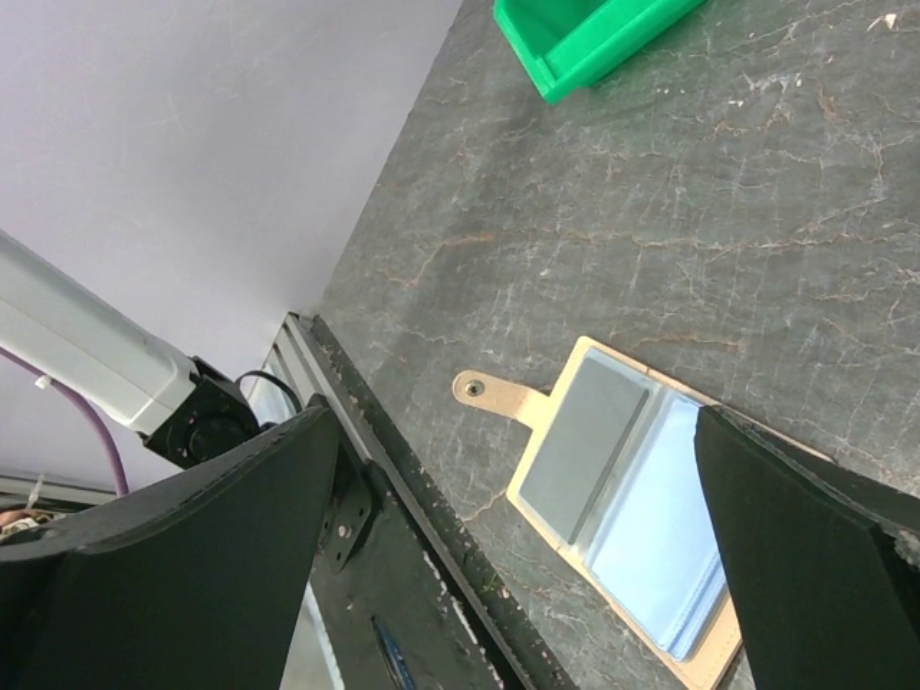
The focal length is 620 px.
How big is the gap between the gripper tips and the green bin at (571, 36)? Approx. 316 mm.
